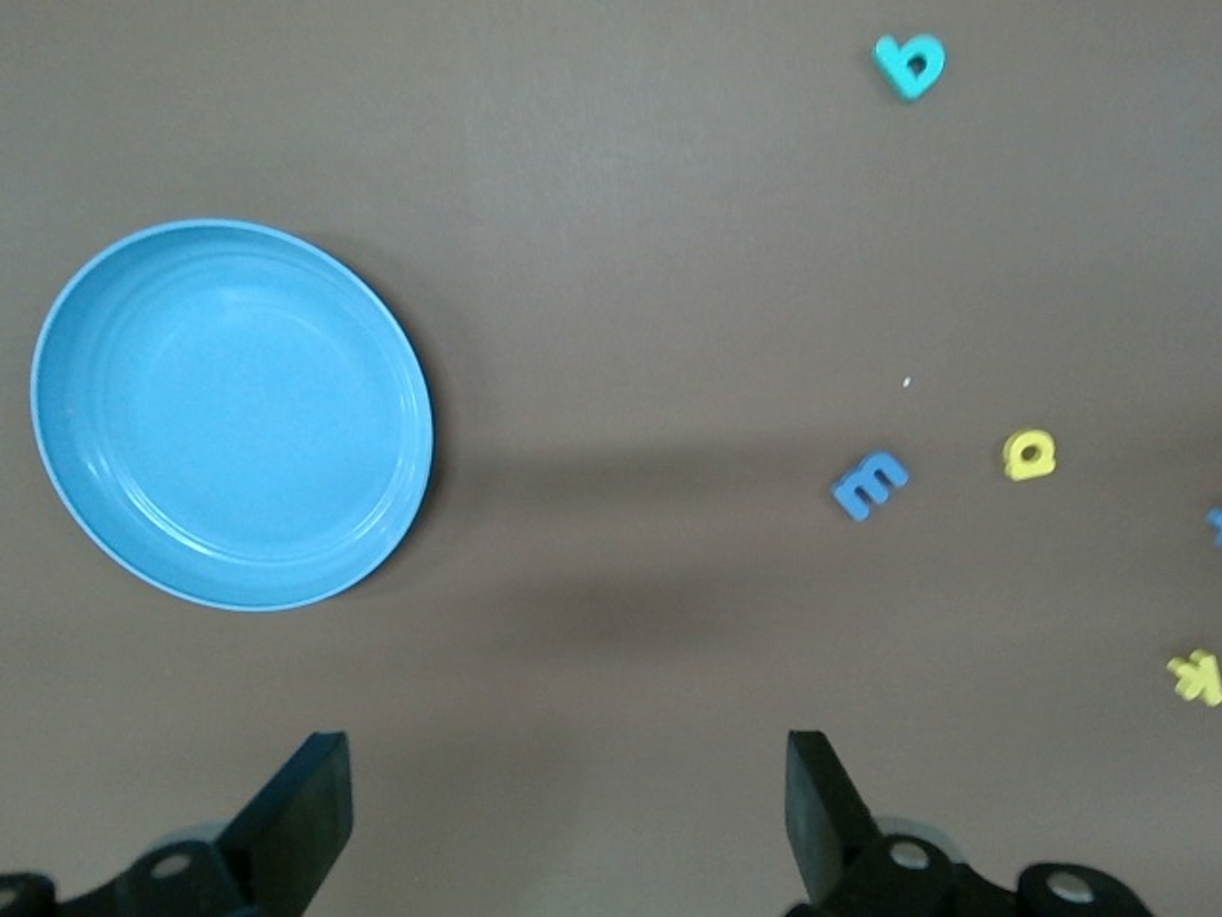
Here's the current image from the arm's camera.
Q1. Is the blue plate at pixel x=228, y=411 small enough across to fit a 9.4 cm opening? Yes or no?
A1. no

